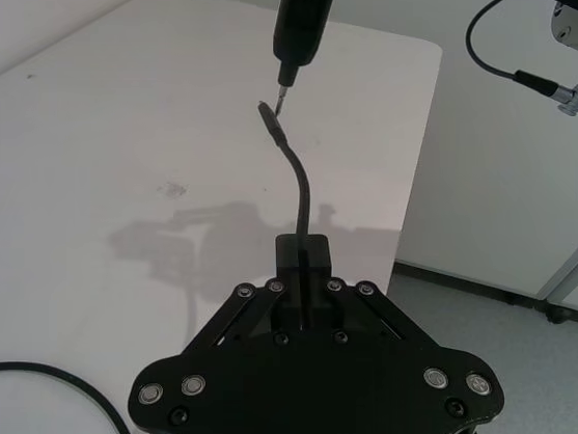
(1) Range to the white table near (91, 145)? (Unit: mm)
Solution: 403 mm.
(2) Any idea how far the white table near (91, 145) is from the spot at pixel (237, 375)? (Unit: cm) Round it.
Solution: 37 cm.
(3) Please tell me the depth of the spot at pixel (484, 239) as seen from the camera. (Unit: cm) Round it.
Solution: 108 cm.
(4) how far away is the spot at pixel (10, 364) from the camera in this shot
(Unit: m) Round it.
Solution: 0.25 m.
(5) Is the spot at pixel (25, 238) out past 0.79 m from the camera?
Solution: No.
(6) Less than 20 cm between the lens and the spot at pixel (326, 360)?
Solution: Yes.
